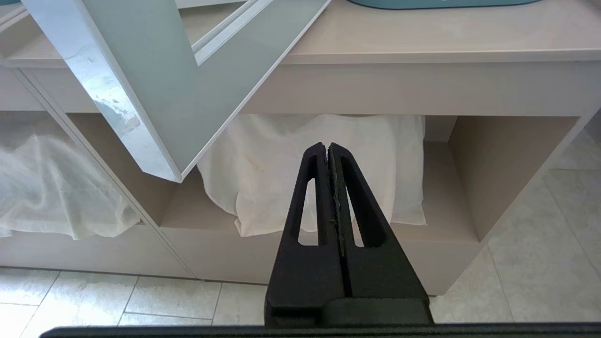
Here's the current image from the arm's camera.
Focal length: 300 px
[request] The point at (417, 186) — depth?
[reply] 0.736m.
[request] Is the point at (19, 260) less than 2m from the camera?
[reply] Yep.
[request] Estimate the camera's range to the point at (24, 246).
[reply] 0.985m.
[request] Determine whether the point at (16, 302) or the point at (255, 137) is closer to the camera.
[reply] The point at (255, 137).
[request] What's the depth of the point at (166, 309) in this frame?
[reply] 1.057m.
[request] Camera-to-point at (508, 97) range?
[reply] 0.412m.
